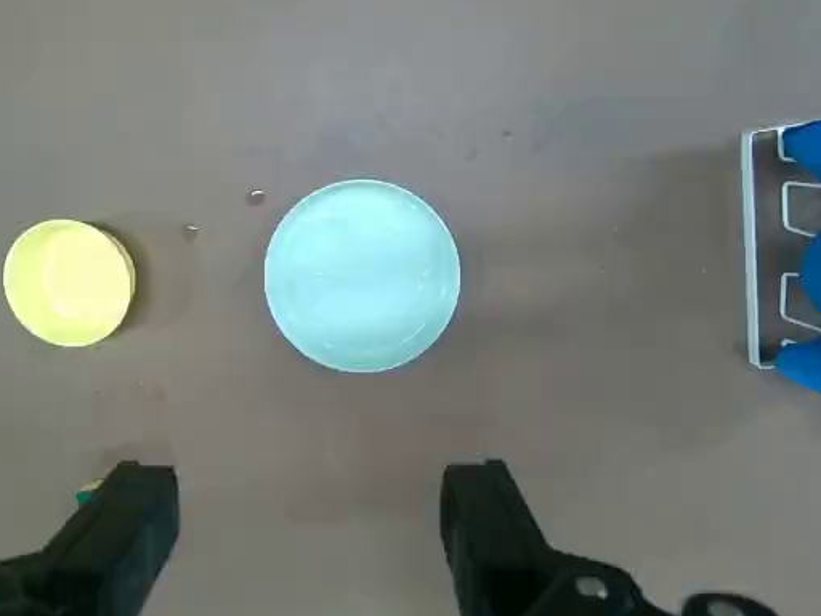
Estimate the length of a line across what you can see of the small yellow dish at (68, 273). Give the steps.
Actual size: about 11.8 cm
Opposite edges: (68, 220), (68, 345)
Size in pixels = 345 - 220 = 125 px
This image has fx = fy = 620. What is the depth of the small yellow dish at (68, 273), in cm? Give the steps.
Distance from the camera = focal length * actual size / size in pixels = 620 * 11.8 / 125 = 58.5 cm
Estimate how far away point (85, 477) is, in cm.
65.0
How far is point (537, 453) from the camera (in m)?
0.628
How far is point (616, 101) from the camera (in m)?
0.564
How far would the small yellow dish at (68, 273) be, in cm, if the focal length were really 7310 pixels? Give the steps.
Distance from the camera = focal length * actual size / size in pixels = 7310 * 11.8 / 125 = 690.1 cm
